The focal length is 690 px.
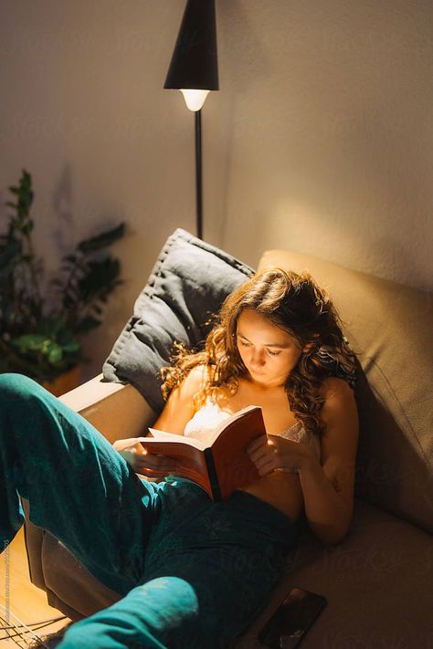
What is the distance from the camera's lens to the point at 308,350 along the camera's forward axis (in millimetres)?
1558

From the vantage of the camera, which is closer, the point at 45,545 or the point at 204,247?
the point at 45,545

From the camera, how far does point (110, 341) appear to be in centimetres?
269

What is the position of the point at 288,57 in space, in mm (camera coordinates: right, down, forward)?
(203, -757, 1954)

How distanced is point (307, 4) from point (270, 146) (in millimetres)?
403

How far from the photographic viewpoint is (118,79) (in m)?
2.24

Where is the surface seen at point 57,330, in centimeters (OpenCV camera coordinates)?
(-54, 2, 233)

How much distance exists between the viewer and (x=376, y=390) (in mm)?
1625

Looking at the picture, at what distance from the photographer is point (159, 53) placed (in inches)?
87.6

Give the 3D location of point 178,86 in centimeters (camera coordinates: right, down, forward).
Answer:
(-10, -64, 187)

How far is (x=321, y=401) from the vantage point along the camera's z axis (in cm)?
155

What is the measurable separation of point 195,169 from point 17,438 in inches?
51.6

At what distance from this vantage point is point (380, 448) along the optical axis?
1612 millimetres

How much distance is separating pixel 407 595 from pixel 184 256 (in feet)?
3.23

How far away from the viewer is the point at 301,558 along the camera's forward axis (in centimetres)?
148

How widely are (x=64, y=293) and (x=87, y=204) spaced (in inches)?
13.2

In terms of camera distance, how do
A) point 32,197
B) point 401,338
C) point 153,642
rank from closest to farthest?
point 153,642
point 401,338
point 32,197

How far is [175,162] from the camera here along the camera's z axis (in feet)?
7.77

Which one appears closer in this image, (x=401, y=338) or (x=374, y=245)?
(x=401, y=338)

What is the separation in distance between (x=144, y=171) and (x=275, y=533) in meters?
1.40

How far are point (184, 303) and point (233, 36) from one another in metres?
0.87

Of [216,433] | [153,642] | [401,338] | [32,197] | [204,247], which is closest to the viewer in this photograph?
[153,642]
